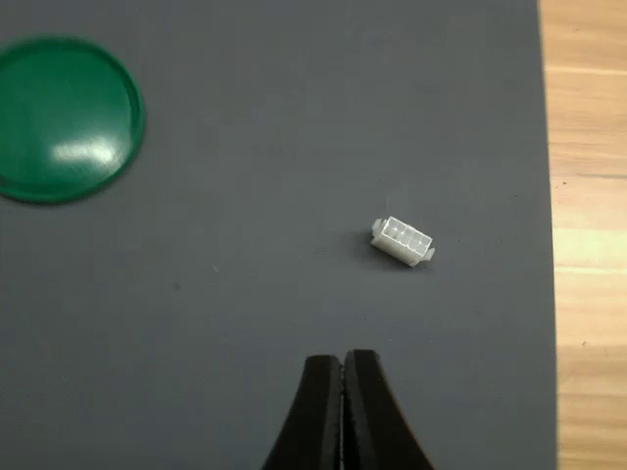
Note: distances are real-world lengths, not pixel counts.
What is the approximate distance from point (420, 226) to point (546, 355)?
8.7cm

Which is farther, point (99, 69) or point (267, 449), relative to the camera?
point (99, 69)

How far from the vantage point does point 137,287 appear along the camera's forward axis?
291 mm

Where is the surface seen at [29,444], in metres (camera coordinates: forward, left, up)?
(0.271, 0.128, -0.094)

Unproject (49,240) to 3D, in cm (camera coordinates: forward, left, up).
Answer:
(29.4, 13.0, -0.3)

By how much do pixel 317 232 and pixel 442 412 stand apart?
105mm

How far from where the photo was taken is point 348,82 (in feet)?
1.065

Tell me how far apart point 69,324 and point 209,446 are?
88mm

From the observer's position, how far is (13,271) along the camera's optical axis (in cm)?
28.8

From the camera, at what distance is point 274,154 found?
312 millimetres

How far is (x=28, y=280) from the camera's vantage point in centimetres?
28.8

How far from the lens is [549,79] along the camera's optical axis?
1.088 ft

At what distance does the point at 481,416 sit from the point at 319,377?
0.531 ft

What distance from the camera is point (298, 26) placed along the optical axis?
332 mm

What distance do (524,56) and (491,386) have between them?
0.594 feet

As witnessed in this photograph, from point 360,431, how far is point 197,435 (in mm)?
154

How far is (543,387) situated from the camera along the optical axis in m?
0.287

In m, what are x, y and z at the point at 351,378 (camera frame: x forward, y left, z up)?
(0.157, -0.010, -0.038)

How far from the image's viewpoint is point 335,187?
1.013 ft

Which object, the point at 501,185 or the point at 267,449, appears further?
the point at 501,185
